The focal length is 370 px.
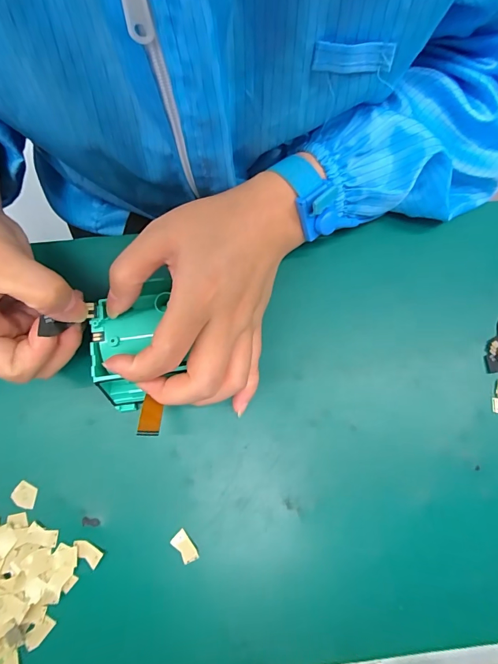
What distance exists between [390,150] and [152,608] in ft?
1.066

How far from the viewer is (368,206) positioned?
0.256m

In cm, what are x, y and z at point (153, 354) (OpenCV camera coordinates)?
(-5.2, 1.2, 20.3)

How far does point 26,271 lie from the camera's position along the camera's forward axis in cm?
19.5

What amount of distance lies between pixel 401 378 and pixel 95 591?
0.805 feet

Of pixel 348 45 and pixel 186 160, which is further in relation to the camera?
pixel 186 160

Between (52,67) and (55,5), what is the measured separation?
26mm

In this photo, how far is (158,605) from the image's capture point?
0.232 meters

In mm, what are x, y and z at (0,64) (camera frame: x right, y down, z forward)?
(-129, -139, 192)

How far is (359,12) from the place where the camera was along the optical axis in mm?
173

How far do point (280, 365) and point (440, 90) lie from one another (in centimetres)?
21.1

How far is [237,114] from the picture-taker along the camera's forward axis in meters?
0.219

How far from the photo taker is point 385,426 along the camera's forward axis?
0.844 ft

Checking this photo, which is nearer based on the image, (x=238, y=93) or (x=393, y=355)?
(x=238, y=93)

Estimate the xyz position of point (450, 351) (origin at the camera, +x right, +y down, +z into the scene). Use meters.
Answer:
(0.148, 0.014, 0.271)

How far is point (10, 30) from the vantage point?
0.179 metres

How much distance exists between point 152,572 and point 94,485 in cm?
6.7

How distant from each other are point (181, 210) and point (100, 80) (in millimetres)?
77

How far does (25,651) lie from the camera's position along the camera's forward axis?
0.228 meters

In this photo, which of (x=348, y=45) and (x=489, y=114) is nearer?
(x=348, y=45)

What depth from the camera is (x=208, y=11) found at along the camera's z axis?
0.164 metres
